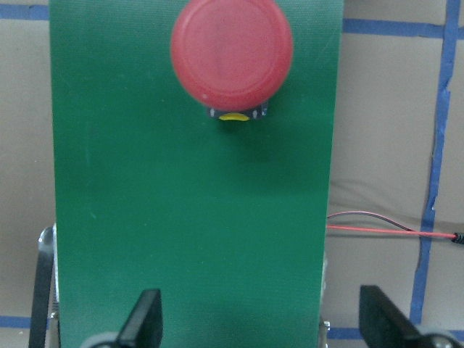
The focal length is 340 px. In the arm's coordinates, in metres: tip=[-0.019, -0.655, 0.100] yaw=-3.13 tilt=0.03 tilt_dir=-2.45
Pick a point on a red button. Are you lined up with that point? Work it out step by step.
Red button: at (233, 45)
Where the gripper would land: (253, 272)
Error right in the image: about -0.010 m
Error up in the image: about 0.109 m
Image right, in the arm's axes = (cos(yaw), sin(yaw)) = (cos(-3.13), sin(-3.13)) = (-1.000, -0.012)
Image up, in the arm's axes = (-sin(yaw), cos(yaw)) = (0.012, -1.000)
Move = error right * image right + error up * image up = -0.010 * (-1.000, -0.012) + 0.109 * (0.012, -1.000) = (0.011, -0.109) m
New position = tip + move = (-0.019, -0.655) + (0.011, -0.109) = (-0.008, -0.764) m
Length of the move = sqrt(0.011^2 + (-0.109)^2) = 0.110 m
Lined up (within 0.02 m)? 0.110 >= 0.02, so no
